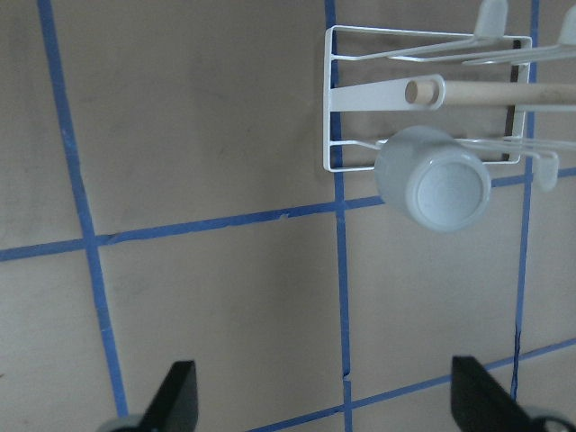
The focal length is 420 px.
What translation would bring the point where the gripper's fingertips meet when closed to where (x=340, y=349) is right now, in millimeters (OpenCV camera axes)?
(45, 91, 306)

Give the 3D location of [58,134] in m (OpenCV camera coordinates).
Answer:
(-0.190, -0.067, 0.345)

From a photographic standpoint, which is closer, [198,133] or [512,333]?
[198,133]

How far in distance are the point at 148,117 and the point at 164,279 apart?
0.488 feet

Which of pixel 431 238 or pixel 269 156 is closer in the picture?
pixel 269 156

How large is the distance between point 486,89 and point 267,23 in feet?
0.68

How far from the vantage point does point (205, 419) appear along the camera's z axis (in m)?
0.44

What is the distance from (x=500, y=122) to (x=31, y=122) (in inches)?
18.08

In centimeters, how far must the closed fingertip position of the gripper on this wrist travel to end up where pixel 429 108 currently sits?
16.6

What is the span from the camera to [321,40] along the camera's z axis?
1.274 feet

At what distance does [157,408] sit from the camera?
0.375 feet

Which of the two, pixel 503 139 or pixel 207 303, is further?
pixel 503 139

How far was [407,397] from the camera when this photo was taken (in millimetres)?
507

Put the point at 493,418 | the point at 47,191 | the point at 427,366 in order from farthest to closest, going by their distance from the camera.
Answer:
1. the point at 427,366
2. the point at 47,191
3. the point at 493,418

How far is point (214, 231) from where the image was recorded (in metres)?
0.40

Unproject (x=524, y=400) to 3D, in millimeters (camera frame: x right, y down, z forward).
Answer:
(318, 250, 564)

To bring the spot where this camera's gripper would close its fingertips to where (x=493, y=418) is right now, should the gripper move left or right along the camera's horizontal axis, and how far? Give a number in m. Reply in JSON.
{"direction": "right", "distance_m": 0.044}

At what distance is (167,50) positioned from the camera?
35.4 cm

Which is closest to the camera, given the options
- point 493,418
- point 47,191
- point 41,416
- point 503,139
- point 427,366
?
point 493,418

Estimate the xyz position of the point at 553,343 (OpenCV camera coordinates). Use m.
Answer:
(0.352, 0.170, 0.557)

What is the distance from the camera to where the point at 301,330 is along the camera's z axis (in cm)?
44.7

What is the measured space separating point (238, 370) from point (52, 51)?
1.109 ft

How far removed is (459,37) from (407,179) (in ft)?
0.74

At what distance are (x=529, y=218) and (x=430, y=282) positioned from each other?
0.15 metres

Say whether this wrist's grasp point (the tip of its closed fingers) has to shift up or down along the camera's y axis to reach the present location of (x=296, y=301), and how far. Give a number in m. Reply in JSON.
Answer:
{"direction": "down", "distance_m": 0.032}

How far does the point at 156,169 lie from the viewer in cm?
37.2

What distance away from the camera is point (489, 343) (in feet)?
1.73
